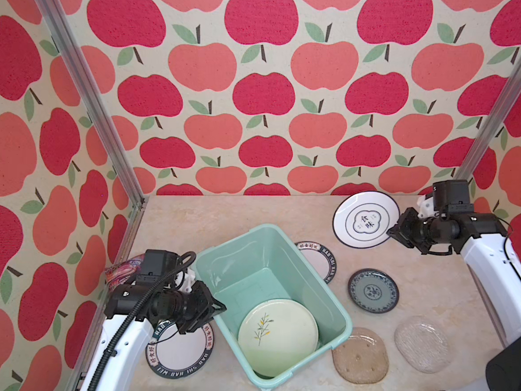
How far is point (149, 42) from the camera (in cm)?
86.0
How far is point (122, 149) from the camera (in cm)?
110.1
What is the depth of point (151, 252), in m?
0.598
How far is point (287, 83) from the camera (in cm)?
95.4
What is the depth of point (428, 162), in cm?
115.2
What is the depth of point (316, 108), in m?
1.008
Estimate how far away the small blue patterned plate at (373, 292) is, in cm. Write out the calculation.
Actual size ≈ 14.3 cm
Opposite edges: (373, 269), (373, 314)
Size in the image = 314 − 269 = 45 px
Focal length ≈ 330 px
Depth = focal length × actual size ÷ size in the image = 330 × 14.3 ÷ 45 = 104.9 cm
